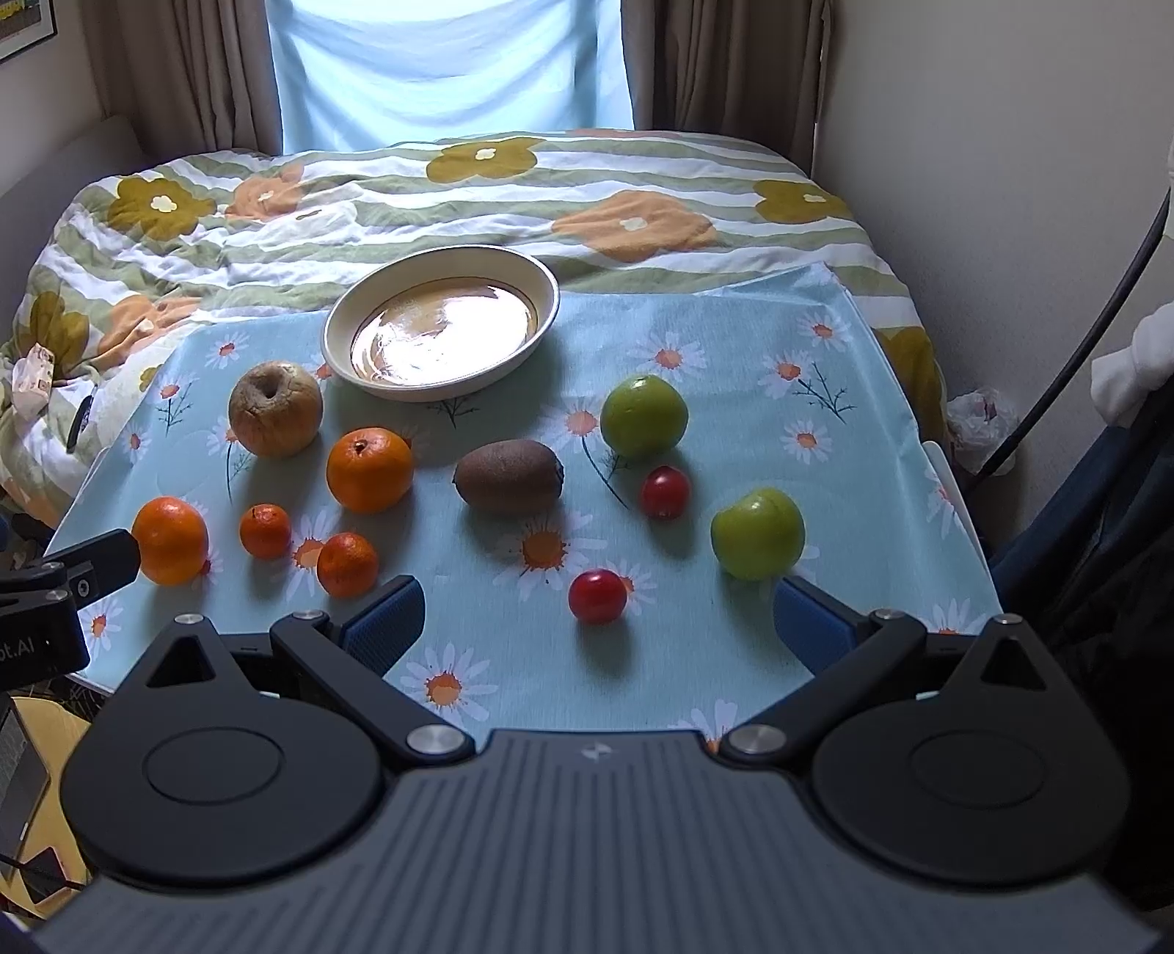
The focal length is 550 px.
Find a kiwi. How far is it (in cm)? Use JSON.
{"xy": [507, 478], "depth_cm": 31.9}
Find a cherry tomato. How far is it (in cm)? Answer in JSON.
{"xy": [596, 597], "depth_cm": 27.8}
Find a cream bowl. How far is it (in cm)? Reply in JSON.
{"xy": [478, 263], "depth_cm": 48.4}
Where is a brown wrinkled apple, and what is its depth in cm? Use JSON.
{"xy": [275, 402], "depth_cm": 32.7}
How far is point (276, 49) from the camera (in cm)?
113.2
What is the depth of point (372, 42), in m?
1.20
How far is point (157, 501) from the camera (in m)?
0.28
